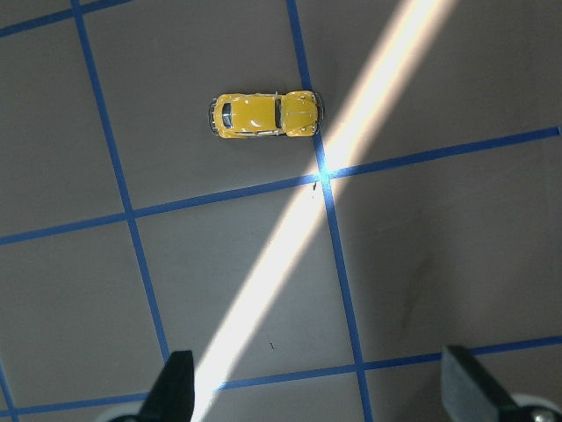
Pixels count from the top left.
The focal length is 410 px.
1. Where along the depth axis is the spot at pixel (254, 149), counting from the camera? No need to be exact.
0.47m
2. Where along the depth axis is the spot at pixel (445, 205), counting from the camera? No need to be exact.
0.46m
3. Where along the depth axis is the spot at pixel (381, 228), counting from the camera? No need to be exact.
0.47m
4. Where along the depth axis is the spot at pixel (403, 79), counting from the camera? No need to be exact.
0.44m
5. Where along the depth axis is the spot at pixel (49, 394), counting from the camera? No need to be exact.
0.56m
6. Where along the depth axis is the spot at pixel (461, 377), counting from the camera? No need to be exact.
0.13m
